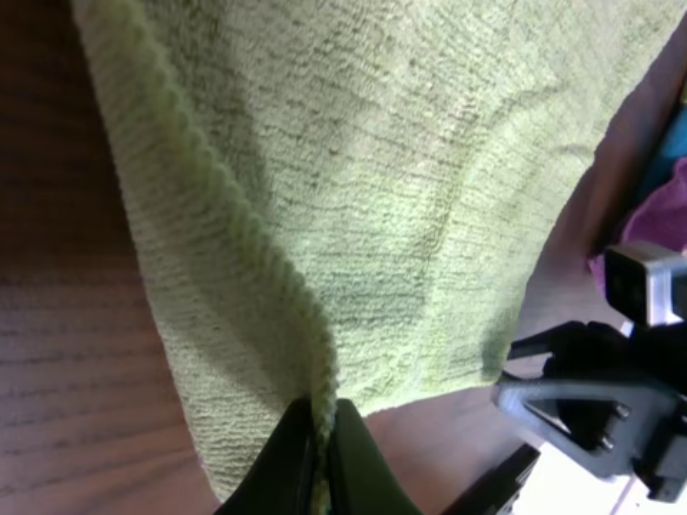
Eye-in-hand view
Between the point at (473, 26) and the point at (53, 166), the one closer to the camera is the point at (53, 166).
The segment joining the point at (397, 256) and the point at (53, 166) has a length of five inches.
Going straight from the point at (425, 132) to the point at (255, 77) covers three inches.
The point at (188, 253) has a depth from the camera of four inches.
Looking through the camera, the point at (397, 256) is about seven inches away.
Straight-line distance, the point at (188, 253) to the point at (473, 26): five inches.
